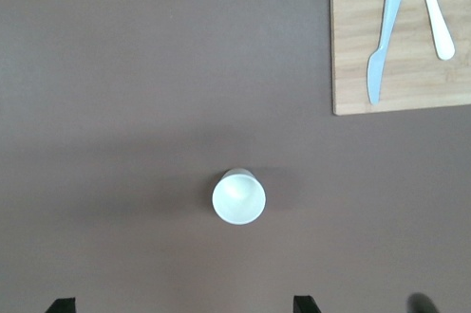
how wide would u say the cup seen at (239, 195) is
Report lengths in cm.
7.7 cm
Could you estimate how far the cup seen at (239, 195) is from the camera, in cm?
56.3 cm
